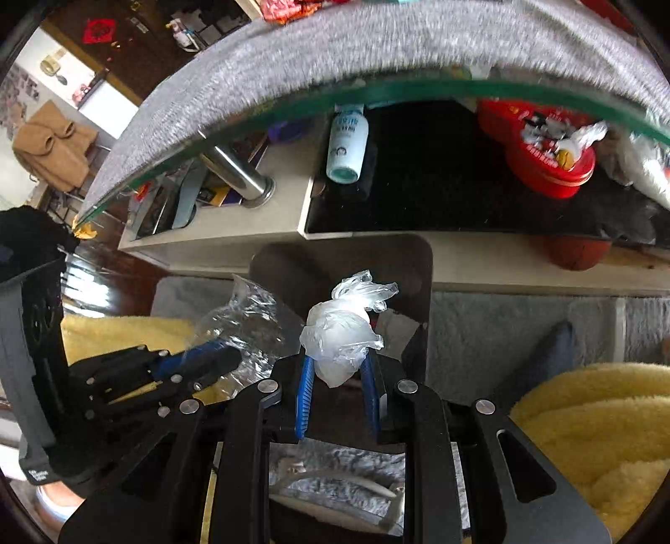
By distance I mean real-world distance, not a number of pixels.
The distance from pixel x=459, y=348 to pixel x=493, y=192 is 25.8 cm.
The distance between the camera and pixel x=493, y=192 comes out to 21.9 cm.
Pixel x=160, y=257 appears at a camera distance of 54.4 cm.
